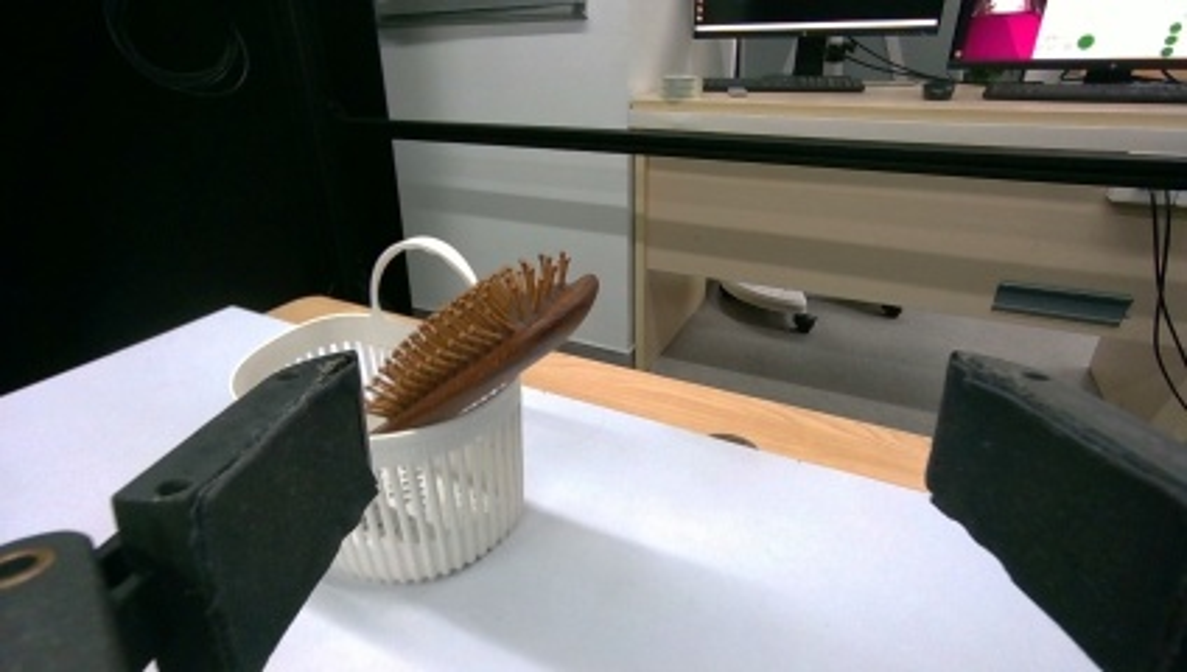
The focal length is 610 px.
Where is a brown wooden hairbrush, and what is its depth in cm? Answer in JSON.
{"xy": [516, 315], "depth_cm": 25.3}
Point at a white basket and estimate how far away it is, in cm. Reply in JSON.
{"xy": [446, 508], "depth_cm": 30.3}
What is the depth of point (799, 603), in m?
0.303
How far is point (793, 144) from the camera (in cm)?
99.4
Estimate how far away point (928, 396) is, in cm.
157.1
